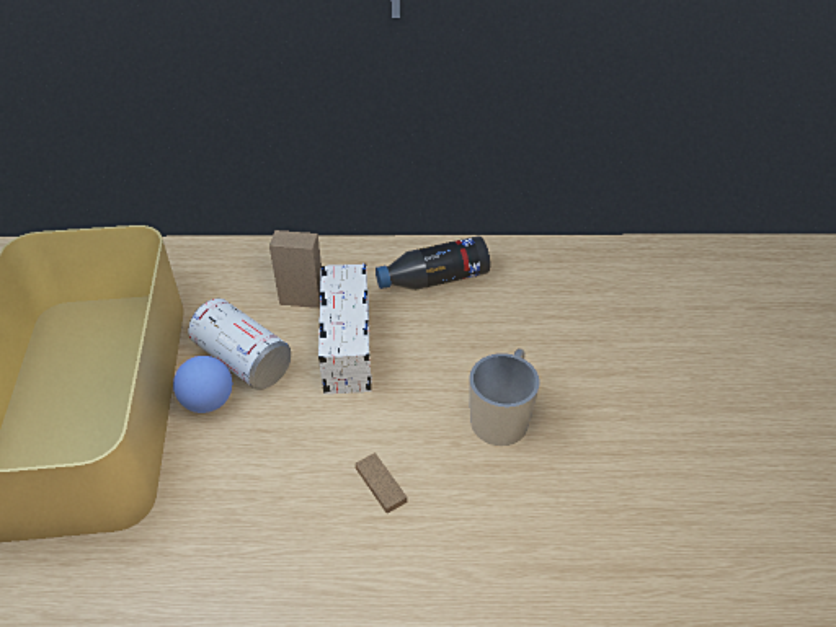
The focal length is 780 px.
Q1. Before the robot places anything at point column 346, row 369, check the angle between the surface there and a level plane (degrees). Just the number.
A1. 90

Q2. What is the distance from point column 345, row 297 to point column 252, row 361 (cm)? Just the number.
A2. 14.0

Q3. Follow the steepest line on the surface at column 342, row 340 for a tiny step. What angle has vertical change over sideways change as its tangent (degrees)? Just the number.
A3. 0

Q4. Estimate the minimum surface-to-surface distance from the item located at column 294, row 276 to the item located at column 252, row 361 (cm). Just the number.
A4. 6.4

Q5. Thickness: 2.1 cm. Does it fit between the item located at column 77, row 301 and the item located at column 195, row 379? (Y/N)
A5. N

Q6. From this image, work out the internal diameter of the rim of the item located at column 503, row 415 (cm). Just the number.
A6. 6.9

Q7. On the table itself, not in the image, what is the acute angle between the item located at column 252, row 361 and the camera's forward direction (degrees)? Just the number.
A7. 49

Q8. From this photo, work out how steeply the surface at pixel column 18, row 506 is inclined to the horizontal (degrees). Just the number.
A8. 90

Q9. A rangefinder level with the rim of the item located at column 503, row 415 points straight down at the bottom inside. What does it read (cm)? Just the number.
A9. 7.6

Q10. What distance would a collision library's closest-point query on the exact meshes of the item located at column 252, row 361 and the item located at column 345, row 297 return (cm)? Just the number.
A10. 3.8

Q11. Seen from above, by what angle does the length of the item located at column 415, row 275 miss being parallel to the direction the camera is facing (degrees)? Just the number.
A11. 72

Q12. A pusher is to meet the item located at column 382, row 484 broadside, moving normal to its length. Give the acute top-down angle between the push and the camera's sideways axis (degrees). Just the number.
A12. 32

